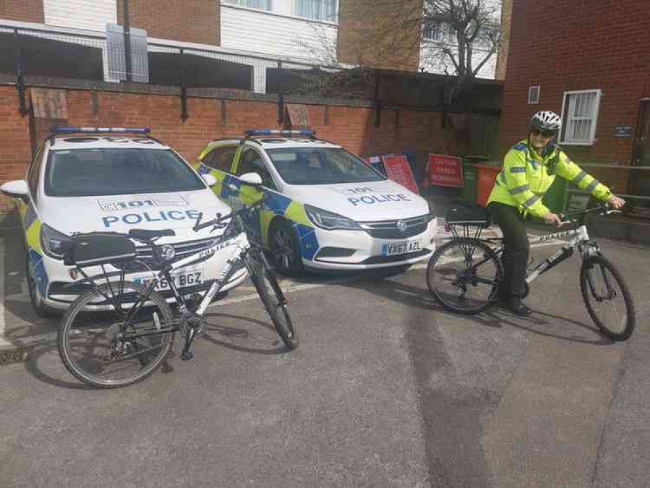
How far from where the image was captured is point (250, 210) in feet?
13.6

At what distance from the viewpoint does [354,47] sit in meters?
19.2

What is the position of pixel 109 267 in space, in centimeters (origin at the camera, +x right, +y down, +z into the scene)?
(-159, 17, 396)

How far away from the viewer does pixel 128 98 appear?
928 centimetres

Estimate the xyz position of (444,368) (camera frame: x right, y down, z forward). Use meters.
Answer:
(0.86, 0.90, 3.86)

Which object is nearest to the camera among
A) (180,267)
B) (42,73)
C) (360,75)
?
(180,267)

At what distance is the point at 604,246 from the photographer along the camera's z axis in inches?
311

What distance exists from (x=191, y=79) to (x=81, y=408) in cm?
1568

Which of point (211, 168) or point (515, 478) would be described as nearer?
point (515, 478)

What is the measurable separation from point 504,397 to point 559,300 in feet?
7.34

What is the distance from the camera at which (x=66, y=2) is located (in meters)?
14.6

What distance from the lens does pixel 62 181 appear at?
5059mm

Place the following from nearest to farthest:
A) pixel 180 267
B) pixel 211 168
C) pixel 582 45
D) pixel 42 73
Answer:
1. pixel 180 267
2. pixel 211 168
3. pixel 582 45
4. pixel 42 73

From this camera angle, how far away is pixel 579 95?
34.7 feet

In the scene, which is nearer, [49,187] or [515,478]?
[515,478]

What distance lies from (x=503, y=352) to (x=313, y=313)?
1.68m

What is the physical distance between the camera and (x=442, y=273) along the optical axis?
16.5ft

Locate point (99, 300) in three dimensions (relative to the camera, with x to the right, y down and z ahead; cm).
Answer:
(-144, 36, 344)

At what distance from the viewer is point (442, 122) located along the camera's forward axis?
1310 cm

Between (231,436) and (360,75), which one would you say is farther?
(360,75)

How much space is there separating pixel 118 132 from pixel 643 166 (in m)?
8.83

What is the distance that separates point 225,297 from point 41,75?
1417 centimetres

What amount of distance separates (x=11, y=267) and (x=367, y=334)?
441 cm
